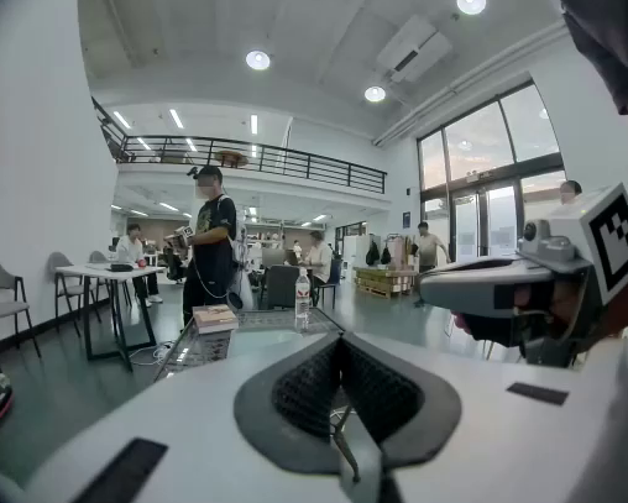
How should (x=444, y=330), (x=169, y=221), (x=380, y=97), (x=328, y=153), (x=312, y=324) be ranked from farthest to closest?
1. (x=169, y=221)
2. (x=328, y=153)
3. (x=380, y=97)
4. (x=444, y=330)
5. (x=312, y=324)

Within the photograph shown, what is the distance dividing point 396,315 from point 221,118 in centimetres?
754.7

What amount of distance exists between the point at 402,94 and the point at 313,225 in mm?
5489

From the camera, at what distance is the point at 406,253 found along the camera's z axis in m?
4.473

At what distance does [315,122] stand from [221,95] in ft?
9.322

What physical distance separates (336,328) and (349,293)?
3.744 m

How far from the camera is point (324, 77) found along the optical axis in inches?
155.24

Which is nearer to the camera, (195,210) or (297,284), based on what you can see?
(297,284)

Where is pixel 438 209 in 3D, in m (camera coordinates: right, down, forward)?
(3.219, -1.090, 4.151)

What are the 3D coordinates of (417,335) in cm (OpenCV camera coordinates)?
(125.4, 106.1, 199.5)

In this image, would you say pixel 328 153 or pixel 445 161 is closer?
pixel 445 161

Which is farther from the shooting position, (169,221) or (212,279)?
(169,221)

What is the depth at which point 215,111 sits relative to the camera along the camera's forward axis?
4.864 metres

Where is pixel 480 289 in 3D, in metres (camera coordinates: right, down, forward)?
(0.111, 0.027, 0.096)

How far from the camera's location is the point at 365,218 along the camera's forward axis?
6624 millimetres

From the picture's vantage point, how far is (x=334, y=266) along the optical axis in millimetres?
3049

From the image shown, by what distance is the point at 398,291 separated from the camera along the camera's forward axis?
381.7cm

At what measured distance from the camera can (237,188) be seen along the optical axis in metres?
4.179

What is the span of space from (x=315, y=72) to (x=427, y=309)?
638.6 centimetres

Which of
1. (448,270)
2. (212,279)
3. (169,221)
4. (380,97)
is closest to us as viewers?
(448,270)

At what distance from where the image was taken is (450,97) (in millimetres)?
2857

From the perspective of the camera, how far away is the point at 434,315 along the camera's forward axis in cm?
258.2

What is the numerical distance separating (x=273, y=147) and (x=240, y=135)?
2.983m
